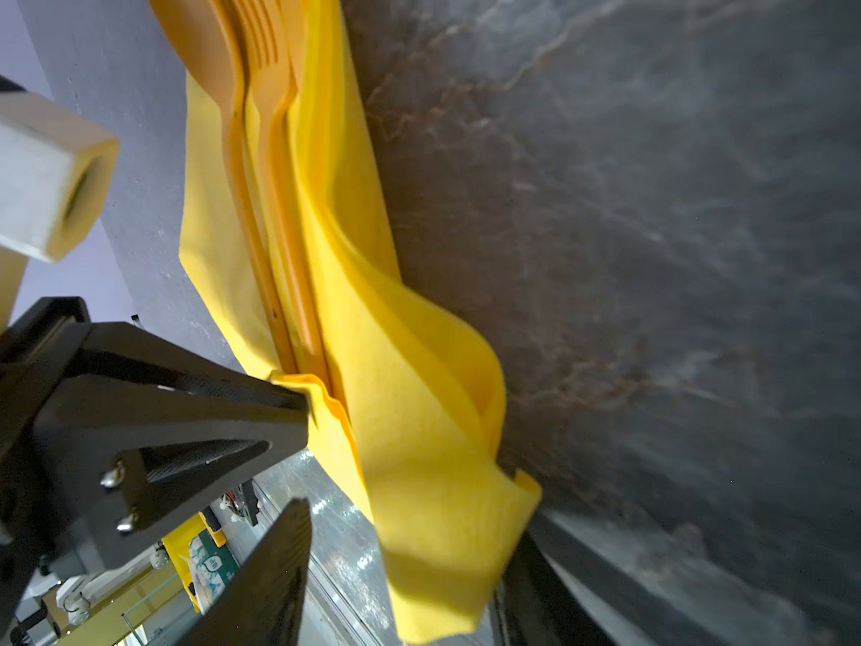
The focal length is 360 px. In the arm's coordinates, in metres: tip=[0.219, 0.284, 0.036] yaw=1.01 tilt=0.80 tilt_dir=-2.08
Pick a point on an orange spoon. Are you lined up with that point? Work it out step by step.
Orange spoon: at (194, 21)
Spot straight below the gripper: (448, 462)
Gap right in the picture ≈ -0.089 m
Gap up in the picture ≈ 0.108 m
Picture right, in the arm's axes = (cos(yaw), sin(yaw)) = (cos(1.01), sin(1.01)) = (0.532, 0.847)
Picture up, in the arm's axes = (-sin(yaw), cos(yaw)) = (-0.847, 0.532)
Move = gap right × picture right + gap up × picture up = -0.089 × (0.532, 0.847) + 0.108 × (-0.847, 0.532) = (-0.139, -0.018) m
New position = tip + move = (0.219, 0.284) + (-0.139, -0.018) = (0.080, 0.266) m
Length of the move = √((-0.139)² + (-0.018)²) = 0.140 m
Lined up (within 0.02 m)? 0.140 ≥ 0.02, so no
